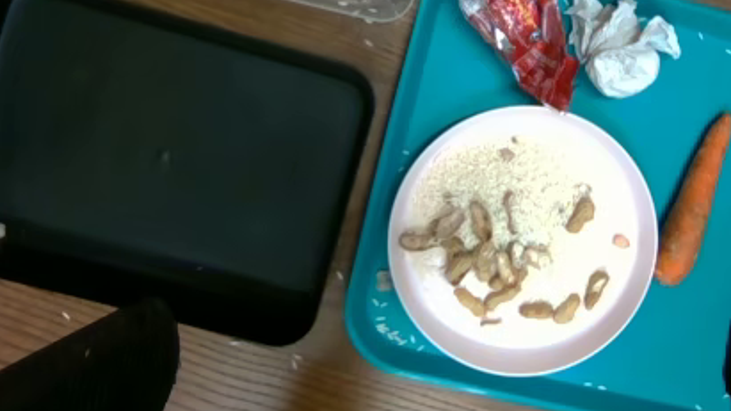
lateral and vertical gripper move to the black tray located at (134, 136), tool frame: left by 22.0 cm; down by 10.7 cm
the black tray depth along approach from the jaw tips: 28.0 cm
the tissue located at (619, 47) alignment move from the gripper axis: right by 11.2 cm; down by 5.2 cm
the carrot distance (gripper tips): 34.4 cm
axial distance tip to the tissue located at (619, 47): 30.4 cm
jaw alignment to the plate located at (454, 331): right by 0.0 cm; down by 23.4 cm
